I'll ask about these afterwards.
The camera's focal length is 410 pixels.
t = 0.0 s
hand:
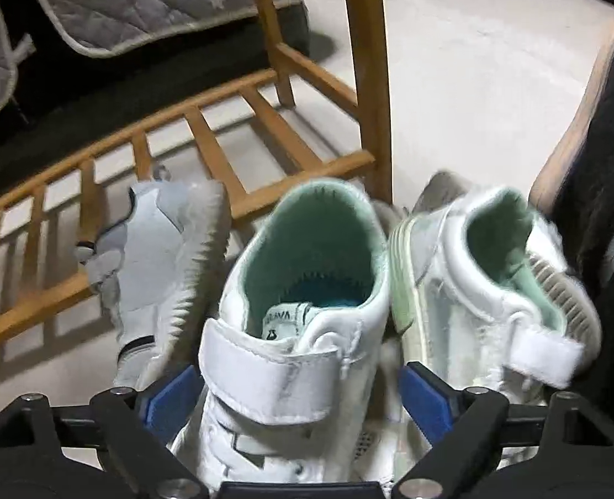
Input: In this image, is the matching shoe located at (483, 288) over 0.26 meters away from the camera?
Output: No
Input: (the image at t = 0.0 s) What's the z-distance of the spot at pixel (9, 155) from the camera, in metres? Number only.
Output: 0.484
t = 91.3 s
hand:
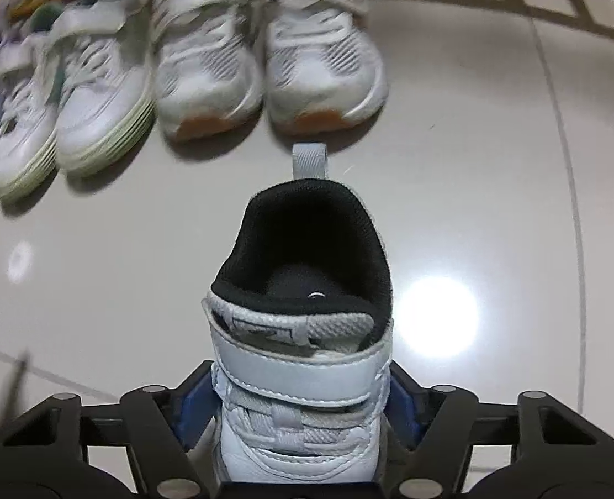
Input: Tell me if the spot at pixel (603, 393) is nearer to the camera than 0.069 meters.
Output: No
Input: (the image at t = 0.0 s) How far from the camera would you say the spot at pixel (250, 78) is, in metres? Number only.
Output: 0.461
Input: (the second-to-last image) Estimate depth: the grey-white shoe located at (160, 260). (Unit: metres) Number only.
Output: 0.225
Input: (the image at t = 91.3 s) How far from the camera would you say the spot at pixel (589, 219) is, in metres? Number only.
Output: 0.189
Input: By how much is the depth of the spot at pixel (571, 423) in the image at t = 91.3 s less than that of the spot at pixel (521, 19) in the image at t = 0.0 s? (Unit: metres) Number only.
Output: 0.566
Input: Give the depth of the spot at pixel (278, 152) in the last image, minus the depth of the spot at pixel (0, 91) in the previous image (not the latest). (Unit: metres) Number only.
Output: -0.168
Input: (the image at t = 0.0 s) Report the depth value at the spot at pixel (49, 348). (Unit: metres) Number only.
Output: 0.306
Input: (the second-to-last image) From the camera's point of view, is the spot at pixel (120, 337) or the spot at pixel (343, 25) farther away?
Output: spot at pixel (343, 25)
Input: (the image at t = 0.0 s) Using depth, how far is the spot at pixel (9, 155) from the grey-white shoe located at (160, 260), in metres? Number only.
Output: 0.464
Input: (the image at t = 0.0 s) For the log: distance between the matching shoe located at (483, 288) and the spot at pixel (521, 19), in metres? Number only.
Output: 0.758
